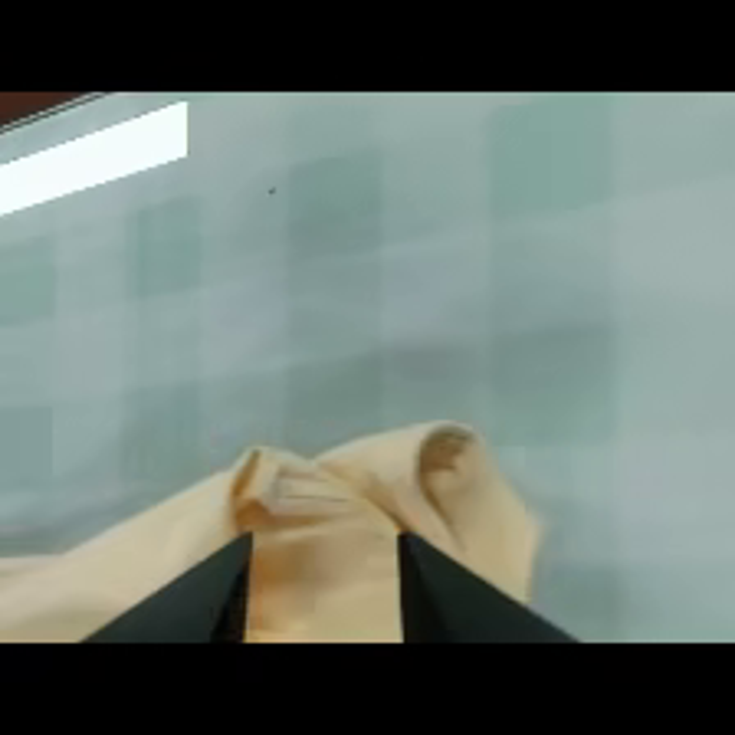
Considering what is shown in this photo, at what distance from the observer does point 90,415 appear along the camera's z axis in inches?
12.62

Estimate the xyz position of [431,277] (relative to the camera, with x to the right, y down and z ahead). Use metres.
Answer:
(0.039, -0.046, 0.260)

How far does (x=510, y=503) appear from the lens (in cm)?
23.8

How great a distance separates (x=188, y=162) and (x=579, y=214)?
6.24 inches

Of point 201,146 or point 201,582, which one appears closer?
point 201,582

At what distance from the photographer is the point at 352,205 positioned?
276mm

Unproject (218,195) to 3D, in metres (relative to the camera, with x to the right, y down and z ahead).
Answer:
(-0.040, -0.086, 0.303)

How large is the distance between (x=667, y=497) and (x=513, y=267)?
8.6 cm

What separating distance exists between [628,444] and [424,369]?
0.226ft

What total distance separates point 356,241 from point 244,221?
50 millimetres

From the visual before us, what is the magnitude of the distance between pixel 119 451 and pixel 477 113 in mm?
189

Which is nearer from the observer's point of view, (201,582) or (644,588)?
(201,582)

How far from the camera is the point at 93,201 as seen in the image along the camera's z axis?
33.1 centimetres

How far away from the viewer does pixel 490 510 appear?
238mm

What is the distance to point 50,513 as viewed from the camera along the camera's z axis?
32.5cm

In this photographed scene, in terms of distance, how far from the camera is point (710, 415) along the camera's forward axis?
0.702ft

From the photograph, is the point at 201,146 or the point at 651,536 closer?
the point at 651,536

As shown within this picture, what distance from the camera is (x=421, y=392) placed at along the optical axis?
25.6 centimetres

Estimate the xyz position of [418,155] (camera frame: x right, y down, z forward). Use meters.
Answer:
(0.035, -0.090, 0.266)

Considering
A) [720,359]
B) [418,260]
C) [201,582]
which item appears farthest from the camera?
[418,260]

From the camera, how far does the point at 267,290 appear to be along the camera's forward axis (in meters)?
0.29

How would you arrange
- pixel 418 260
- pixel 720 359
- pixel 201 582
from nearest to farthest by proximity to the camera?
pixel 201 582 < pixel 720 359 < pixel 418 260

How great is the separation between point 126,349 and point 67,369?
0.03 meters
